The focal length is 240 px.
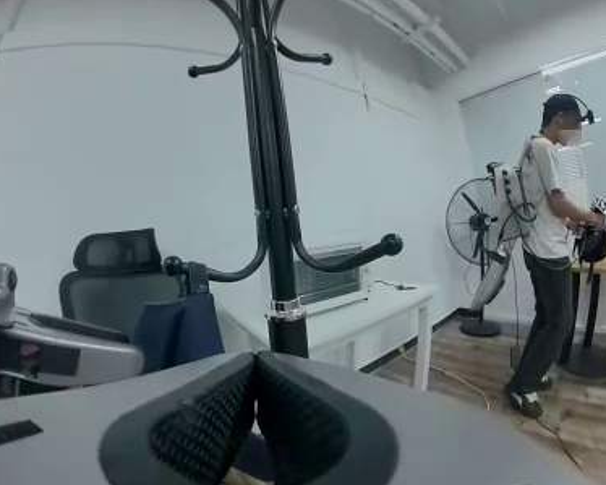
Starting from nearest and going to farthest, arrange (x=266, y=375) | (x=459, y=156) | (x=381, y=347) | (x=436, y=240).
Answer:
(x=266, y=375), (x=381, y=347), (x=436, y=240), (x=459, y=156)

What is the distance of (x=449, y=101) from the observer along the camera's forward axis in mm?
2772

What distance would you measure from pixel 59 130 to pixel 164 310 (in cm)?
122.5

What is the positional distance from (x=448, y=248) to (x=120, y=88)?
3294 mm

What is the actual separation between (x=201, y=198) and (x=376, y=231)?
134.8 centimetres

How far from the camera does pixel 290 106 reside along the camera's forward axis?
1.487 metres

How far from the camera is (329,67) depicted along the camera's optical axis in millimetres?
1747

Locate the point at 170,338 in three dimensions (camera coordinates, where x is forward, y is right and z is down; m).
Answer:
(0.196, -0.118, 0.090)

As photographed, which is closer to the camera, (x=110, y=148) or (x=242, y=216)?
(x=110, y=148)

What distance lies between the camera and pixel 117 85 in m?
0.858

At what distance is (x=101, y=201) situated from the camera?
84.3 centimetres

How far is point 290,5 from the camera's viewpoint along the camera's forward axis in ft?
5.133

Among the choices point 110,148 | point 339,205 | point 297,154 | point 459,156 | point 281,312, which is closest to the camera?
point 281,312

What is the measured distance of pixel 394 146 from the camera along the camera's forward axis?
2163 mm

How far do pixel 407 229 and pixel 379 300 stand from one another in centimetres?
131.1

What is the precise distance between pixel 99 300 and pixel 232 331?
660 millimetres

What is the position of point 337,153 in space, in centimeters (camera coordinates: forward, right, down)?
(171.2, 26.2, -63.5)

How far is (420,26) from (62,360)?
3.009 metres

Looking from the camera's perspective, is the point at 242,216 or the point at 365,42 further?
the point at 365,42

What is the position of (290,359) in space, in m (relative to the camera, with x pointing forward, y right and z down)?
(0.101, -0.004, 0.051)

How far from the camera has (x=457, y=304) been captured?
9.624ft

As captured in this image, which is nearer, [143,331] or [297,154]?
[143,331]

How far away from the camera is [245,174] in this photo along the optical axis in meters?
1.274
